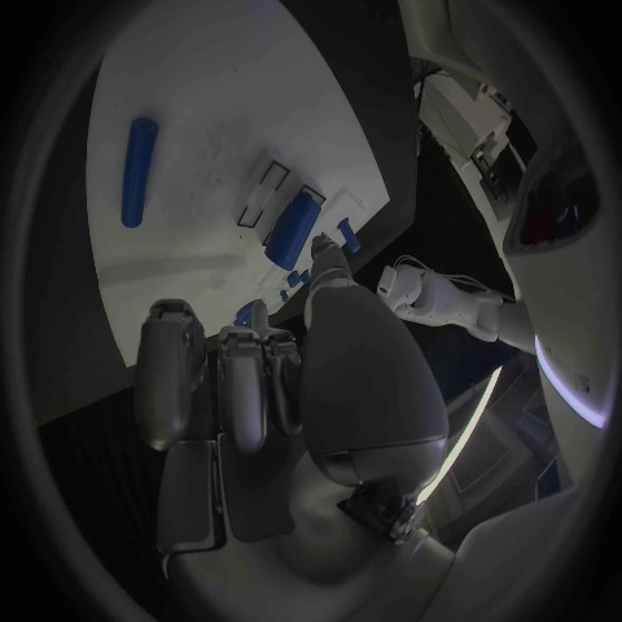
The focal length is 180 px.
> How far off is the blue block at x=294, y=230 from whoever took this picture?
Along the camera's viewing axis, the blue block at x=294, y=230 is 15.2cm out.
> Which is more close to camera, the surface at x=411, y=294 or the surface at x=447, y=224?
In the depth comparison of the surface at x=411, y=294 and the surface at x=447, y=224, the closer one is the surface at x=411, y=294.
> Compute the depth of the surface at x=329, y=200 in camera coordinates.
From the viewpoint of this photo, the surface at x=329, y=200 is 19.8cm away.
